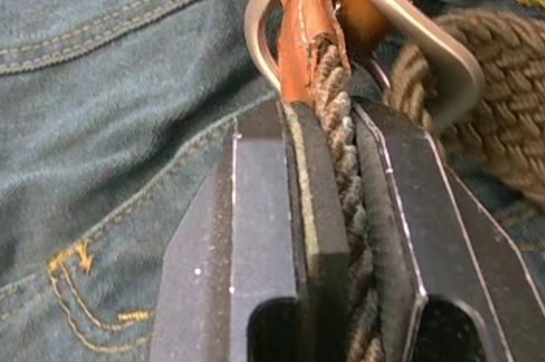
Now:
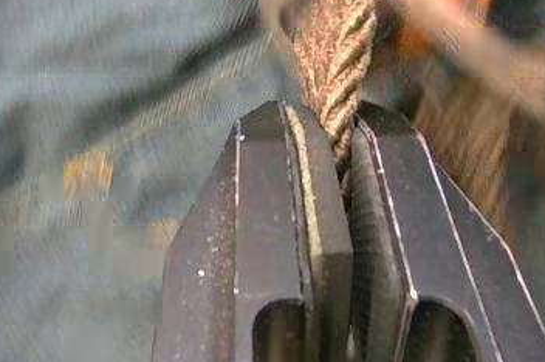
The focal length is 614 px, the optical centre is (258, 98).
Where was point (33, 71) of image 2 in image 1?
[34, 162]
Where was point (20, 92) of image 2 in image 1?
[20, 180]
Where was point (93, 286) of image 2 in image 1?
out of view
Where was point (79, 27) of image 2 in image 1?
[80, 119]
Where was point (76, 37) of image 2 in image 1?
[76, 129]
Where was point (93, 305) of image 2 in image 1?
out of view
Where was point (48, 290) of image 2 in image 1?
out of view
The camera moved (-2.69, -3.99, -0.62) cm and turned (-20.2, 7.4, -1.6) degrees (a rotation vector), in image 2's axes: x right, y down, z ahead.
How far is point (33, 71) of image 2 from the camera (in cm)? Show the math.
Match in image 1: (34, 162)
Lens distortion: small
Corrected for the turn = (34, 162) rotated by (20.2, -7.4, 1.6) degrees = (-68, -69)
Shift in y = -69 - 71 = -140 px
Pixels from centre = -69 - 98 = -167 px
Depth = (focal length * move down - pixels from centre * move ahead) / shift = (614 * (-3.99) - (-167) * (-0.62)) / (-140) = (-2449.86 - 103.54) / (-140) = -2553.4 / (-140) = 18.2 cm
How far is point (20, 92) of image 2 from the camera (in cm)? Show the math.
Match in image 1: (20, 180)
Lens distortion: small
Corrected for the turn = (20, 180) rotated by (20.2, -7.4, 1.6) degrees = (-82, -50)
Shift in y = -50 - 92 = -142 px
Pixels from centre = -50 - 98 = -148 px
Depth = (focal length * move down - pixels from centre * move ahead) / shift = (614 * (-3.99) - (-148) * (-0.62)) / (-142) = (-2449.86 - 91.76) / (-142) = -2541.62 / (-142) = 17.9 cm
